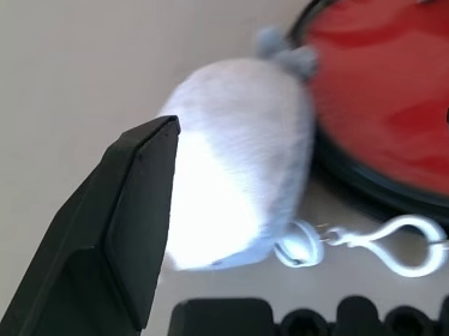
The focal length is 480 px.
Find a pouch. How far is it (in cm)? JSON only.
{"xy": [239, 163], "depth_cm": 16.9}
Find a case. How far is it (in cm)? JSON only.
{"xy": [375, 180], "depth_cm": 21.2}
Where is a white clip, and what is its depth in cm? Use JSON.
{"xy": [383, 244], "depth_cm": 20.4}
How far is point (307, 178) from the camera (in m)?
0.227
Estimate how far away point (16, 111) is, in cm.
26.2
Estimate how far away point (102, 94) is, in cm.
26.8
